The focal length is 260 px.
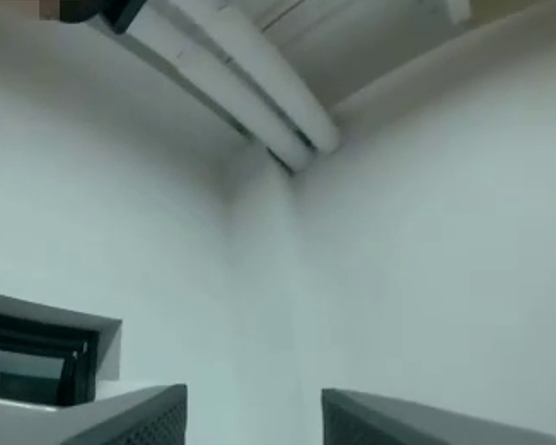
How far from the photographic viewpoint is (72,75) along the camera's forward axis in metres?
1.063

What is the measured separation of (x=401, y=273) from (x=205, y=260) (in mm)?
935

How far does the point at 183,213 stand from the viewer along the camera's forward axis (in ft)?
4.261

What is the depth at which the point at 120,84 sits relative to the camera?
123.0 centimetres

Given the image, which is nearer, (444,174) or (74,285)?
(74,285)

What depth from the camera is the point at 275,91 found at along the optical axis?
4.002ft

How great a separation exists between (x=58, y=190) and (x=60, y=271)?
34.1 centimetres

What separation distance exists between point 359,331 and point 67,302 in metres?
1.155

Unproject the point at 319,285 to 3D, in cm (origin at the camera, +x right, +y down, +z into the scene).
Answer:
(21.5, 31.5, 126.6)

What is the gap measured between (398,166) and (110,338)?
1494 mm

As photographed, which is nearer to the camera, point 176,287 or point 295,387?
point 295,387

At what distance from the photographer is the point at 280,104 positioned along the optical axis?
130.8 cm

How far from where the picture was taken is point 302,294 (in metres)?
1.157

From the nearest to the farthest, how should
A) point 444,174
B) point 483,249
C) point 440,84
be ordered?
point 483,249
point 444,174
point 440,84

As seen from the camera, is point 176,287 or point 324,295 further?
point 324,295

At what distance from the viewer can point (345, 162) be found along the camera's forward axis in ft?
4.789

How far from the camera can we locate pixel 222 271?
1.318 m

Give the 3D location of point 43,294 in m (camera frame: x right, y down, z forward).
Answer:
(-0.740, 0.201, 0.601)

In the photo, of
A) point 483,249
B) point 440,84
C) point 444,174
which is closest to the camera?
point 483,249

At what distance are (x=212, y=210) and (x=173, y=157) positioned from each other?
39.0cm

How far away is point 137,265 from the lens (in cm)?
94.6

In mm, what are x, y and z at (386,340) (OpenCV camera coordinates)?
(465, 480, 971)

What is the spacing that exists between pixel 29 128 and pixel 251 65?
992 millimetres
